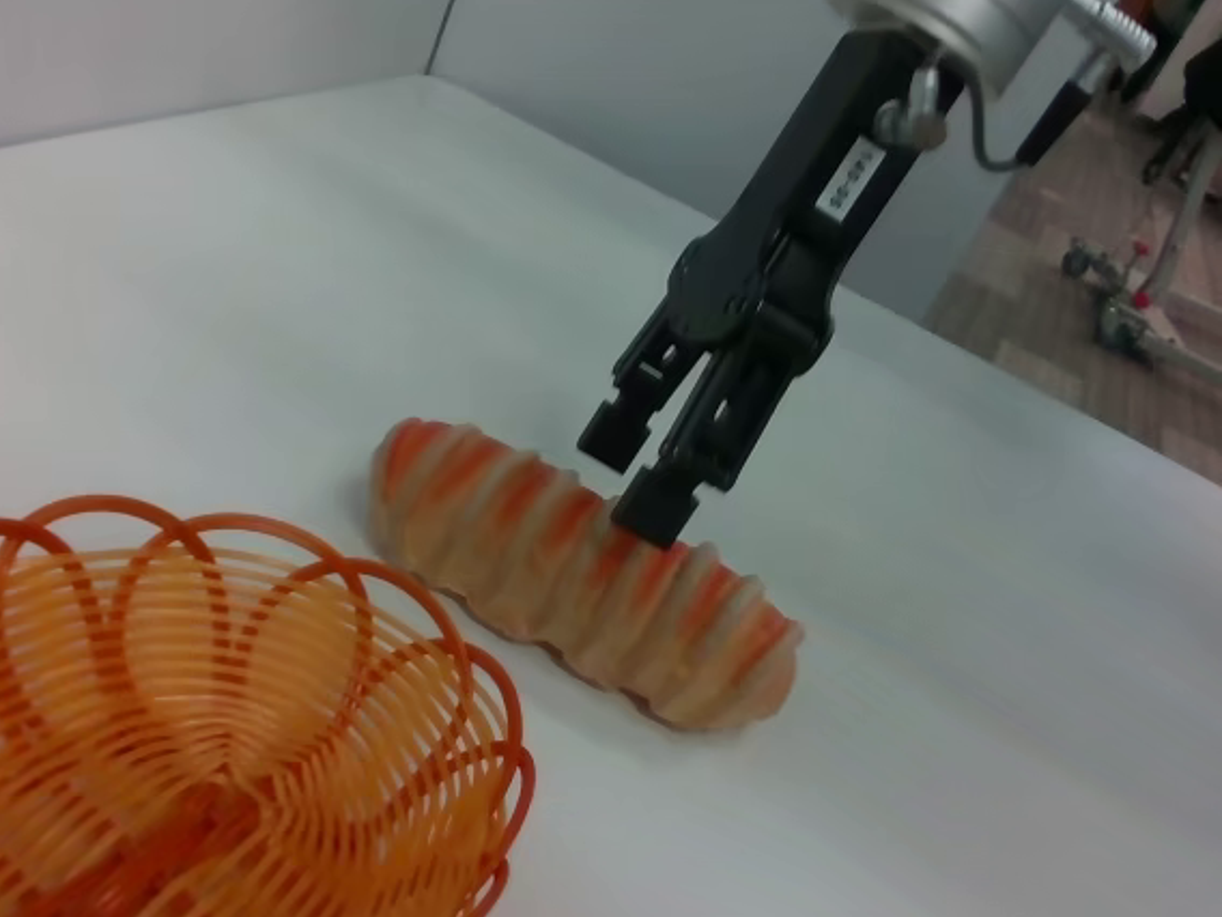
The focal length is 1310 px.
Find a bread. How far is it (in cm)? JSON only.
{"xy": [502, 530], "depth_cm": 37.1}
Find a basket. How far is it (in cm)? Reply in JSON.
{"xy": [162, 767], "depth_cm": 28.4}
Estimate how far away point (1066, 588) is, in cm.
54.4
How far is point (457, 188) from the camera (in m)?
0.671
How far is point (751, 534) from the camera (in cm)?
48.3
